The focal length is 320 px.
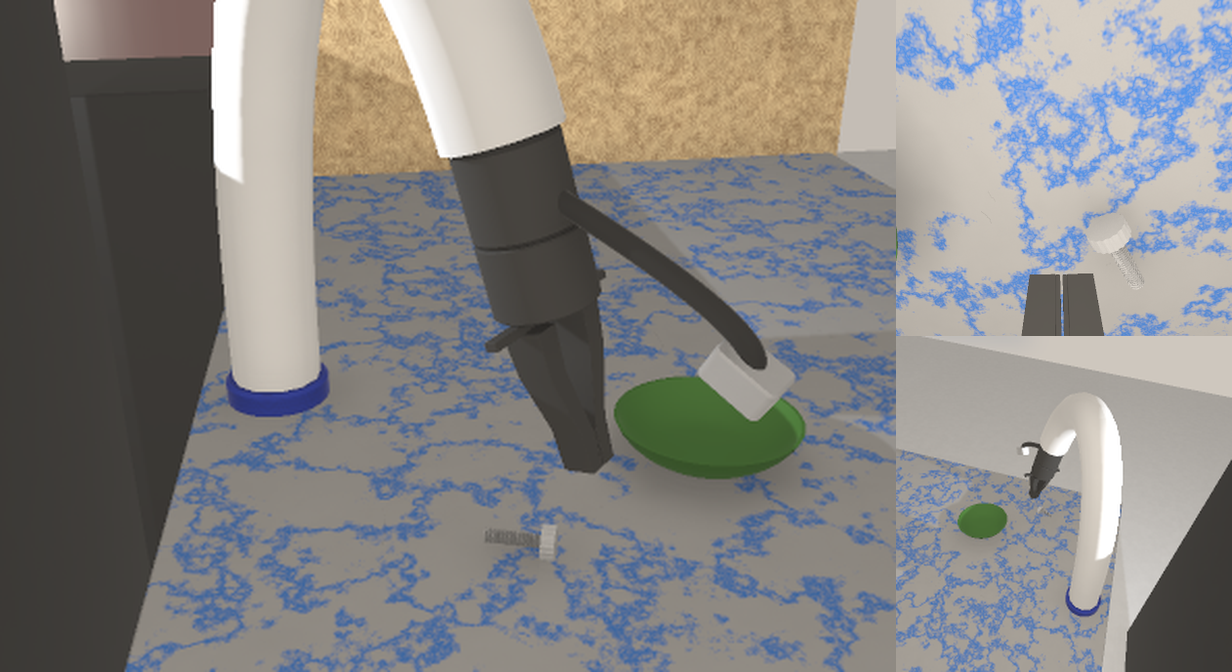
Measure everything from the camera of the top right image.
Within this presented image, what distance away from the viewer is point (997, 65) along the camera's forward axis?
154mm

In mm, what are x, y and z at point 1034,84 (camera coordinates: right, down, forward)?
(-15, -41, 157)

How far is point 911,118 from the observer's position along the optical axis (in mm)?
170

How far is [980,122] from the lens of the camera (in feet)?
0.551

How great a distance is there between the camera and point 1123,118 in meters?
0.160

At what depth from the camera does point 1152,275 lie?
20.5 centimetres

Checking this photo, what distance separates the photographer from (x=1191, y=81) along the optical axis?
150mm

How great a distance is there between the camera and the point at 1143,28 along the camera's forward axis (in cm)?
14.2

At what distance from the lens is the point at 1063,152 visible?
172mm

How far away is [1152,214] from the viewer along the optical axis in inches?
7.25

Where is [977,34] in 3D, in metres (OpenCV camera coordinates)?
(-0.040, -0.061, 0.149)
